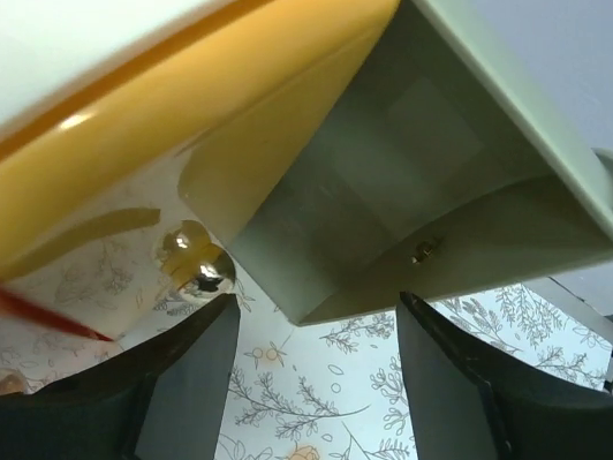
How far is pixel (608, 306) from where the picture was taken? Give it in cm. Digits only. 38.6
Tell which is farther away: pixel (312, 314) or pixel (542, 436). pixel (312, 314)
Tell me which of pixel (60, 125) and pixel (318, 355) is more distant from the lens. pixel (318, 355)
